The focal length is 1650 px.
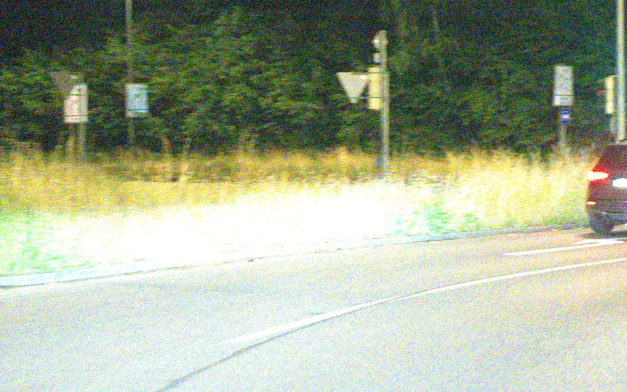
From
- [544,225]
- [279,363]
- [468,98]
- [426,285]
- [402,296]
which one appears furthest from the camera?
[468,98]

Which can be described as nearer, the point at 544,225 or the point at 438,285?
the point at 438,285

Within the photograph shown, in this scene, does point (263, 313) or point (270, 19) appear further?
point (270, 19)

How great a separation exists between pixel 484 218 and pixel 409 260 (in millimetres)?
4790

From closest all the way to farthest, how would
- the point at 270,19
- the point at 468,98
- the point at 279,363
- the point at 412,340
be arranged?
the point at 279,363, the point at 412,340, the point at 468,98, the point at 270,19

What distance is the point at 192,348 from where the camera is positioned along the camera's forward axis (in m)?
12.2

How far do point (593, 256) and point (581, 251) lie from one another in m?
0.93

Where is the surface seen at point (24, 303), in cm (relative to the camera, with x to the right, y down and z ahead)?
(-257, 95, 1472)

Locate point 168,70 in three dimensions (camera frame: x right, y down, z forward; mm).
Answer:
(-6960, -6027, 79361)

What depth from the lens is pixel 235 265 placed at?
19.3m

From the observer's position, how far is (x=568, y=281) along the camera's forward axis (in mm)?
18259

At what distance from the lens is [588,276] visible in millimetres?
18960

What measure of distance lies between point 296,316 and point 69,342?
2731mm

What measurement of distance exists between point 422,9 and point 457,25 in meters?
1.93

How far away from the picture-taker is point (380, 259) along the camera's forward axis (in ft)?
68.6

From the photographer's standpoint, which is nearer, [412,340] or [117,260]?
[412,340]

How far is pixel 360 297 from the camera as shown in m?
16.2

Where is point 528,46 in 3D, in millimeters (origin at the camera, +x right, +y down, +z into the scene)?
(8896, -6141, 68322)

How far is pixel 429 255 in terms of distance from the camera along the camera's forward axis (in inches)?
850

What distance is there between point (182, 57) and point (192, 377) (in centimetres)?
6844

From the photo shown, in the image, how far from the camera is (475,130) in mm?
69770

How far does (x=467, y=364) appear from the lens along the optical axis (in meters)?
11.7

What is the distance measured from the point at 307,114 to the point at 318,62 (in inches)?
109
